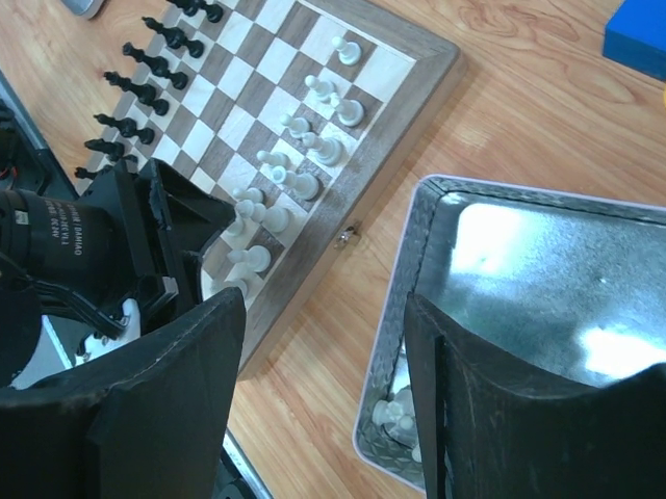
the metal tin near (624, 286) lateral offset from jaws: 16.3 cm right.
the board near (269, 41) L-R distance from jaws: 5.2 cm left.
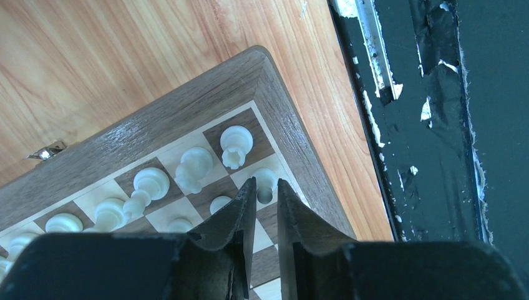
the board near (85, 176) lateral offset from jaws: 10.6 cm left.
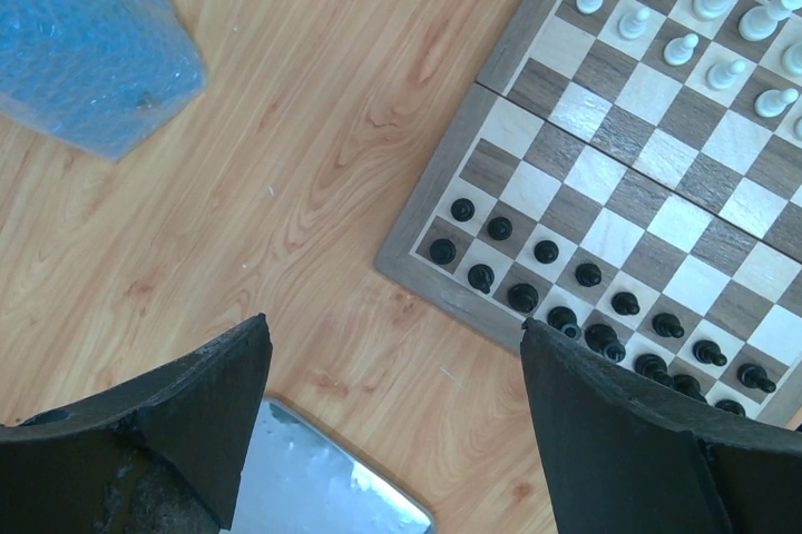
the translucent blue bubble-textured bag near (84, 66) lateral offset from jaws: 18.9 cm left.
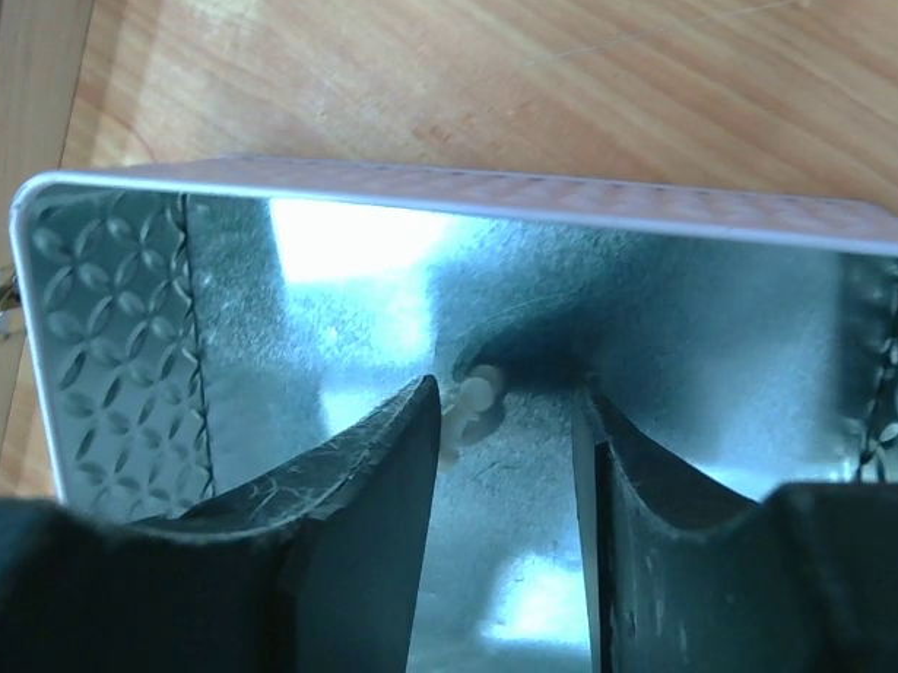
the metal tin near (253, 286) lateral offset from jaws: 6.6 cm left.
